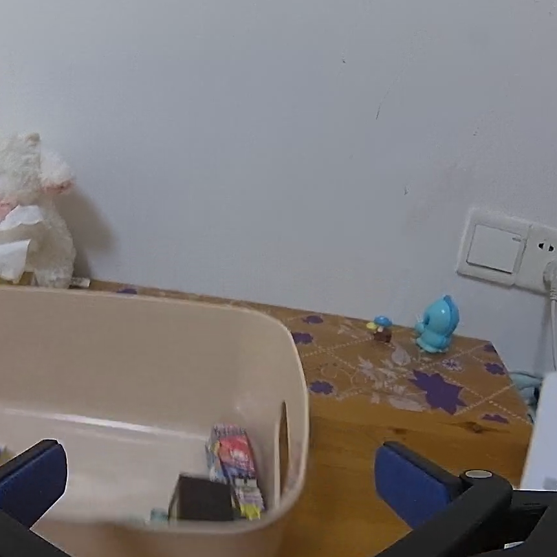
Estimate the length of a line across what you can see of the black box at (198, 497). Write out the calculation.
Actual size ~ 3.4 cm
Opposite edges: (172, 497), (231, 498)
Apparent size = sqrt((231 - 172)**2 + (498 - 497)**2) = 59 px
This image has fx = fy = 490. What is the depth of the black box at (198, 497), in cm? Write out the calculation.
Depth = focal length * actual size / apparent size = 490 * 3.4 / 59 = 28.2 cm
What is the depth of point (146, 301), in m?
0.34
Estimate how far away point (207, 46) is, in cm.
49.1
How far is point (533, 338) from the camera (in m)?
0.57
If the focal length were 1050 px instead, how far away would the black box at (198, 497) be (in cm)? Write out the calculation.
Depth = focal length * actual size / apparent size = 1050 * 3.4 / 59 = 60.5 cm
